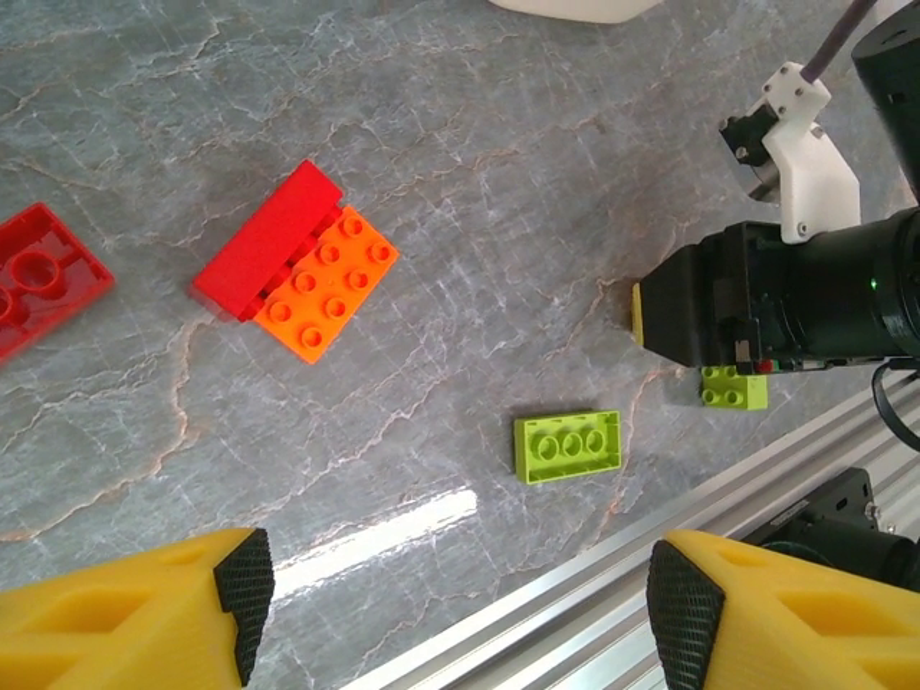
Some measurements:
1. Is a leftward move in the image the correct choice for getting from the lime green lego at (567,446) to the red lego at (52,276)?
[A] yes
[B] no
A
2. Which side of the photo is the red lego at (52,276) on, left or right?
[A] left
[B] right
A
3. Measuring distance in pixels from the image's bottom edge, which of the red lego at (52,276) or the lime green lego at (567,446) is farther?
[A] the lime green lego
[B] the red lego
B
